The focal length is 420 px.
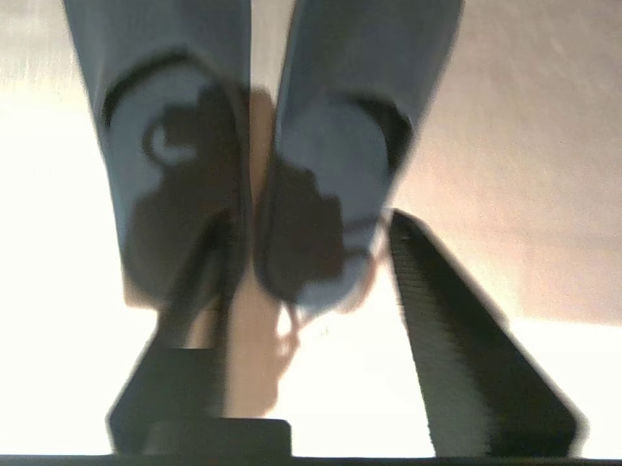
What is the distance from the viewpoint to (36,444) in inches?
9.73

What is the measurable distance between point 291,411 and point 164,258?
0.141m

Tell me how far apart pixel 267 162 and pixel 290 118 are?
3.1cm

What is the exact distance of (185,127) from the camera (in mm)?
247

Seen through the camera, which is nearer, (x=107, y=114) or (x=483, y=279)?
(x=107, y=114)

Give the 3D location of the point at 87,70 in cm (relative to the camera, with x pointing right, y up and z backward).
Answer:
(-13.2, 9.5, -23.6)

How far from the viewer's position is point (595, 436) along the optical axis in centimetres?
36.4

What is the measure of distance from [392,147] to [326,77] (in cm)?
6.4

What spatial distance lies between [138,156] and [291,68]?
0.111 metres

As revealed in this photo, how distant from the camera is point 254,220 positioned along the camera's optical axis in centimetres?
27.4

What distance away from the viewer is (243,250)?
272mm

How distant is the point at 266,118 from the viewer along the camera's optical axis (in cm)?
27.3

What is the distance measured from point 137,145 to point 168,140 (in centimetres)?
1.8

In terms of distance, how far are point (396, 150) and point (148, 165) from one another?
0.159 metres

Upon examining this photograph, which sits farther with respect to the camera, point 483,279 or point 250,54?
point 483,279

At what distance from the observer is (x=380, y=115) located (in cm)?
27.6

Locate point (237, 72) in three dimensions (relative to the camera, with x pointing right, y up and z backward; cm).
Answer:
(-4.6, 10.0, -25.8)

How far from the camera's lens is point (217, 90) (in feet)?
0.823

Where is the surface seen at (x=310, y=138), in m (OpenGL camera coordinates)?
(-0.001, 0.060, -0.268)

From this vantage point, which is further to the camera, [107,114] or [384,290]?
[384,290]

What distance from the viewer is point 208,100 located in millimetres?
250
